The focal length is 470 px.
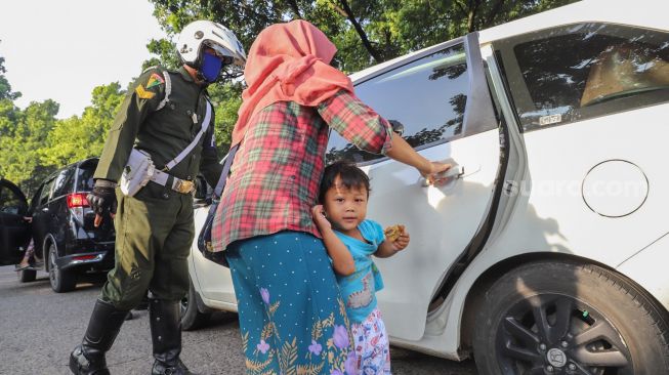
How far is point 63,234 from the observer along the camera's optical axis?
566cm

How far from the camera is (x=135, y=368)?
2854mm

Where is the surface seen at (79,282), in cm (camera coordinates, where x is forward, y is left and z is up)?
(706, 380, -141)

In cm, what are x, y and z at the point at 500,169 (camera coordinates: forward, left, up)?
(172, -60, 7)

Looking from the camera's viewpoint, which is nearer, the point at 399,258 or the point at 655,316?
the point at 655,316

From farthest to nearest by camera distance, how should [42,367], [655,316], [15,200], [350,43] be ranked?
[350,43], [15,200], [42,367], [655,316]

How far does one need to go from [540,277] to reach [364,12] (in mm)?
9562

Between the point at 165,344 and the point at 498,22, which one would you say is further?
the point at 498,22

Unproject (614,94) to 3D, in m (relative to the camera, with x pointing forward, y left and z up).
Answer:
(1.60, -0.94, 0.31)

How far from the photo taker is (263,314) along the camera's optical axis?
4.76 ft

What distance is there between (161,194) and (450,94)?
143cm

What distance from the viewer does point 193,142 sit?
7.99 ft

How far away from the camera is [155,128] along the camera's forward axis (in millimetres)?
2305

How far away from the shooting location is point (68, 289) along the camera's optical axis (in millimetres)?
5930

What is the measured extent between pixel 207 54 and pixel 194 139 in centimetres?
44

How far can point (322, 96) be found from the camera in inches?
50.7

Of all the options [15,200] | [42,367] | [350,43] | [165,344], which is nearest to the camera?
[165,344]

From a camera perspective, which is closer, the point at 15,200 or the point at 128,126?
the point at 128,126

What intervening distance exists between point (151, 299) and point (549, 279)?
1912mm

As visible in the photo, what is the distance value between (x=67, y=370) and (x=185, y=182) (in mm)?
1510

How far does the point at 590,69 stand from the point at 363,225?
100 cm

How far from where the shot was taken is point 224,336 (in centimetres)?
346

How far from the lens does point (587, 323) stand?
1.57 m
